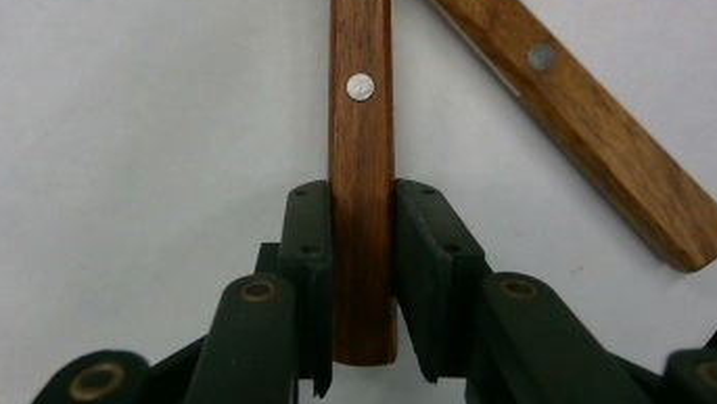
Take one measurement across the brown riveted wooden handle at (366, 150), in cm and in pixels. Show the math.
Actual size ≈ 1.2 cm
Endpoints: (328, 151), (391, 150)
Apparent size = √((391 − 328)² + (151 − 150)²) = 63 px
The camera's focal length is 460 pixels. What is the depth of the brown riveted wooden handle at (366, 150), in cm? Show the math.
Distance from the camera = focal length × actual size / apparent size = 460 × 1.2 / 63 = 8.8 cm
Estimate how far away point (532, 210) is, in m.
0.112
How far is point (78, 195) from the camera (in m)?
0.114
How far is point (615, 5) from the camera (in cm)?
11.5
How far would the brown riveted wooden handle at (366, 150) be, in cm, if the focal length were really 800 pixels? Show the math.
Distance from the camera = focal length × actual size / apparent size = 800 × 1.2 / 63 = 15.2 cm
